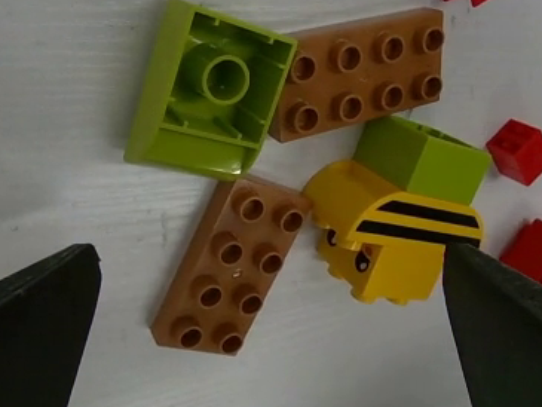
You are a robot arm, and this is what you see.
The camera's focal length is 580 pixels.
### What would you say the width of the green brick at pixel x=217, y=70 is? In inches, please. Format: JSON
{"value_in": 1.4}

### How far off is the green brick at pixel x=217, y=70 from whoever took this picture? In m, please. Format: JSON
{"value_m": 0.156}

